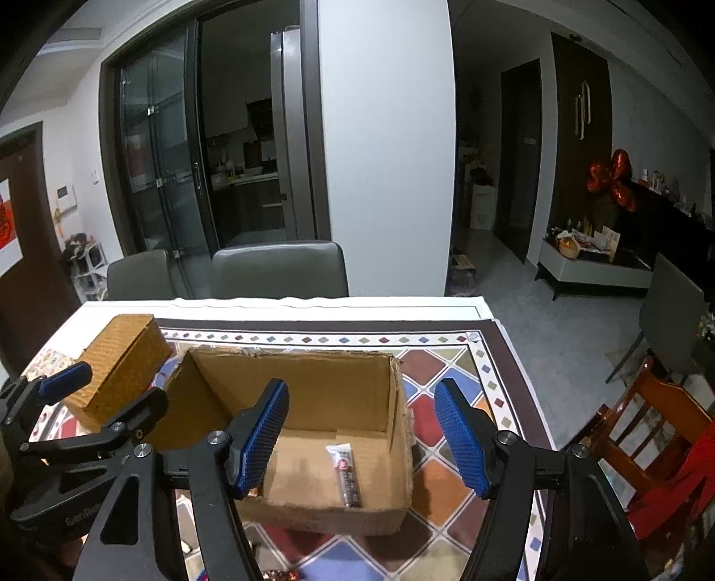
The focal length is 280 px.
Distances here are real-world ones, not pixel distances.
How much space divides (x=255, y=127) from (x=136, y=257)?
305.5 centimetres

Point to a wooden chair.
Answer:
(644, 429)

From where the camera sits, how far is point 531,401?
349 mm

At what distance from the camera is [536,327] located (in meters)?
1.60

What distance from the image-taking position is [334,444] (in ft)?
1.04

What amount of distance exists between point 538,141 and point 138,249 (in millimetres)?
3421

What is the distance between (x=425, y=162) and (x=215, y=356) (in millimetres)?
1171

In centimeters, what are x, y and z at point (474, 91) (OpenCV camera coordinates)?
(148.9, -284.8, 256.3)

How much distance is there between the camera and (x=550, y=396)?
3.751 ft

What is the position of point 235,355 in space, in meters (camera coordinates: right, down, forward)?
(-0.130, 0.049, 0.261)

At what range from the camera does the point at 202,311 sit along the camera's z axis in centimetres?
60.6

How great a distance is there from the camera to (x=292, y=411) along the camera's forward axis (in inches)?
12.23

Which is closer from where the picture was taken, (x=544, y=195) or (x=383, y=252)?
(x=383, y=252)

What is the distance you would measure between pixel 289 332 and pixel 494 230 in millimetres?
3312

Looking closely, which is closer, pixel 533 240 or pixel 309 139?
pixel 309 139

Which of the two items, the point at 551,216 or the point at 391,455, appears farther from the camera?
the point at 551,216

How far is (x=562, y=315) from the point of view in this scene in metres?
1.68

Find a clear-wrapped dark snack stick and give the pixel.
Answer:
[347, 476]

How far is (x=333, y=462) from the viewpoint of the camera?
11.71 inches
